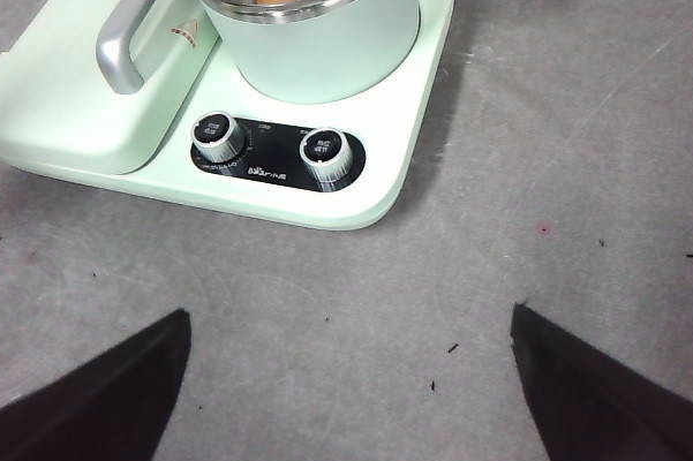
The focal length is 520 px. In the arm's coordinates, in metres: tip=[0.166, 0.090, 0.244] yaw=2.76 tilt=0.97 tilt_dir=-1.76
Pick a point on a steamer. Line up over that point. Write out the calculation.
Steamer: at (331, 40)
Spot straight below the gripper: (449, 455)
Error right in the image ~ -0.043 m
Error up in the image ~ 0.228 m
Image right, in the arm's axes = (cos(yaw), sin(yaw)) = (cos(2.76), sin(2.76)) = (-0.928, 0.372)
Image up, in the arm's axes = (-sin(yaw), cos(yaw)) = (-0.372, -0.928)
Move = error right * image right + error up * image up = -0.043 * (-0.928, 0.372) + 0.228 * (-0.372, -0.928) = (-0.045, -0.228) m
Target = tip + move = (0.166, 0.090) + (-0.045, -0.228) = (0.121, -0.138) m
Distance to move = sqrt((-0.045)**2 + (-0.228)**2) = 0.232 m
Already lined up (within 0.02 m)? 0.232 >= 0.02, so no
